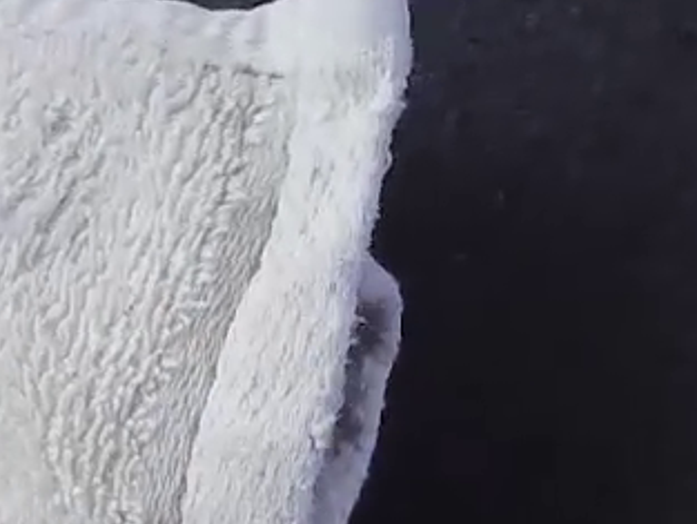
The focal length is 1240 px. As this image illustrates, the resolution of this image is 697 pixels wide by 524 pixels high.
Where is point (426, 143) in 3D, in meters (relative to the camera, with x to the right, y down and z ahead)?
(0.010, -0.015, 0.159)

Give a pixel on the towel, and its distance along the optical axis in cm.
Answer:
(7, 371), 13.8 cm

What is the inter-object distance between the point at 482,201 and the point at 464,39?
0.023 meters

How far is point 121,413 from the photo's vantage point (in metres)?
0.130

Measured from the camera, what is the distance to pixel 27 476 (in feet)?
0.443

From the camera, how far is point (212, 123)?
0.133m

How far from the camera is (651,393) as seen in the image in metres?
0.145

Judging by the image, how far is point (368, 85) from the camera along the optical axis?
0.403 ft

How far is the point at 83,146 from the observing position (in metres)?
0.140

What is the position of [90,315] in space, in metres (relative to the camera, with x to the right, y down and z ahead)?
(-0.028, 0.006, 0.134)

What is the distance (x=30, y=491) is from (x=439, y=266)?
2.27 inches

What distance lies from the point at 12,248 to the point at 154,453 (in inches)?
1.25

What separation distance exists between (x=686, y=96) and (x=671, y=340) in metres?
0.032

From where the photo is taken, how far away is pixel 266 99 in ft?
0.438

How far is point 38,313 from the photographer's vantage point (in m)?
0.138
